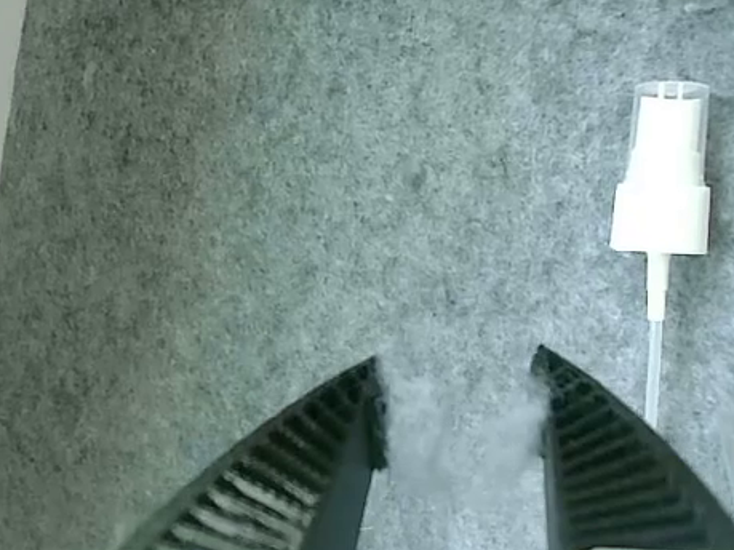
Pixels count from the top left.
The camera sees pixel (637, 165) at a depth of 174mm.
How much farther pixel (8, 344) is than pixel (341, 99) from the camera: 89mm.
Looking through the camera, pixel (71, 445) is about 306mm away.
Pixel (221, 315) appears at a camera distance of 262mm.
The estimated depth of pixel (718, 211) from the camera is 180mm.
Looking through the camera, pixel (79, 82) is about 282mm away.
